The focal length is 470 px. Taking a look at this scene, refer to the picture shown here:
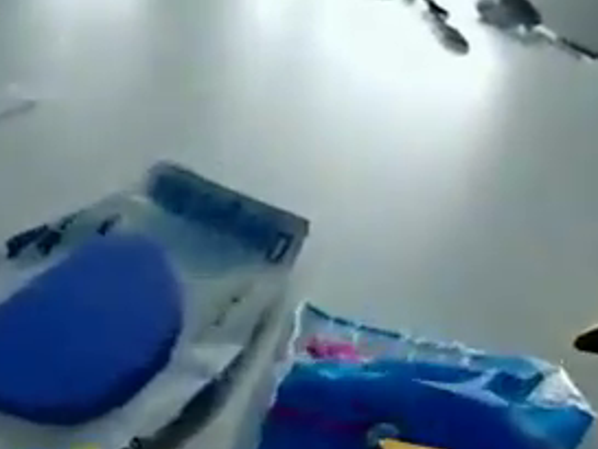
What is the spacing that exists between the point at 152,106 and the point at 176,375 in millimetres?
247

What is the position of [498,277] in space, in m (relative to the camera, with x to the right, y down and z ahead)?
(0.125, 0.030, 0.270)

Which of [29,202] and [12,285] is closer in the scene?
[12,285]

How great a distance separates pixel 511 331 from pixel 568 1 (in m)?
1.985

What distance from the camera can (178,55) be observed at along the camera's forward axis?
443mm

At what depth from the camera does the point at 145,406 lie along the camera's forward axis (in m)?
0.157

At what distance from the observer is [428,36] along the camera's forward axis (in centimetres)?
70.5

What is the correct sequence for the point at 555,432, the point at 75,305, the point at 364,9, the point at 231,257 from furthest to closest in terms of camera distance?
the point at 364,9 → the point at 231,257 → the point at 75,305 → the point at 555,432

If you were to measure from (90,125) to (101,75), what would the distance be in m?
0.099

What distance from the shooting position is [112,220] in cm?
22.8

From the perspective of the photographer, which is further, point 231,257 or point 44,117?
point 44,117

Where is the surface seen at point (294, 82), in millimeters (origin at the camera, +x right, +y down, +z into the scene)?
(-1, -136, 433)

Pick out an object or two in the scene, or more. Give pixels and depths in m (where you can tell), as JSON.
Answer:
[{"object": "white table", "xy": [351, 86], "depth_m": 0.450}, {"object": "blue tissue pack", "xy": [417, 428], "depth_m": 0.136}, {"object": "cable", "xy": [439, 12]}]

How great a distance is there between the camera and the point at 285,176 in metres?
0.304

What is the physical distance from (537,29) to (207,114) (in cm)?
132.0

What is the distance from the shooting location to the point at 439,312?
0.237 m

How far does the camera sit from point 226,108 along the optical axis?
1.199 feet

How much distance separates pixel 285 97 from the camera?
15.80 inches
